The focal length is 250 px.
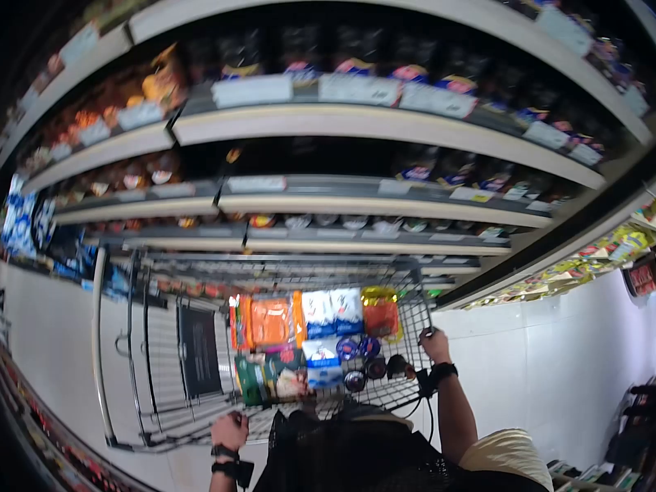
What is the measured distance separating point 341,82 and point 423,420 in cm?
61.8

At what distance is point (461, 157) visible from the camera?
0.382m

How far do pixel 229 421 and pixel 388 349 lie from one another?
565 millimetres

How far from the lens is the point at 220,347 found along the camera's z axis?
70.7 centimetres

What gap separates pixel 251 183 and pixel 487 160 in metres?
0.443

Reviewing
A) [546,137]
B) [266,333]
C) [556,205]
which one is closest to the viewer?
[546,137]

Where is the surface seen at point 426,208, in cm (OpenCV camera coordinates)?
(19.3, -7.5, 46.6)

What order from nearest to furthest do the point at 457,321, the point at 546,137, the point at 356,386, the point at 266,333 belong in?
the point at 546,137
the point at 356,386
the point at 266,333
the point at 457,321

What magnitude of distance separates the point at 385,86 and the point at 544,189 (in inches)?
18.18

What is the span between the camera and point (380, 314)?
0.753m

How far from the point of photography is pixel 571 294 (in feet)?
4.013

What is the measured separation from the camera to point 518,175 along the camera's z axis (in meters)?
0.385

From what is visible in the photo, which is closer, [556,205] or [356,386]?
[556,205]

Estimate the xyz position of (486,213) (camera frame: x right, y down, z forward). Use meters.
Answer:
(0.362, -0.077, 0.492)

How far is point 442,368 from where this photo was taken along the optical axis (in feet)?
1.487

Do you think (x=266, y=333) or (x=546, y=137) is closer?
(x=546, y=137)

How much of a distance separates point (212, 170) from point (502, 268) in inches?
38.29

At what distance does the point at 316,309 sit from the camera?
2.719 feet

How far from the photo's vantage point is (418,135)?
27.9 centimetres

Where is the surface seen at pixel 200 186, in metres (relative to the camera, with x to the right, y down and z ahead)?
(-0.254, -0.116, 0.445)

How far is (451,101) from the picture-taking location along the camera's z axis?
25.3cm

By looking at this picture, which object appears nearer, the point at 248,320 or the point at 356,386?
the point at 356,386

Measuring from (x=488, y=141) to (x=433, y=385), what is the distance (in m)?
0.486
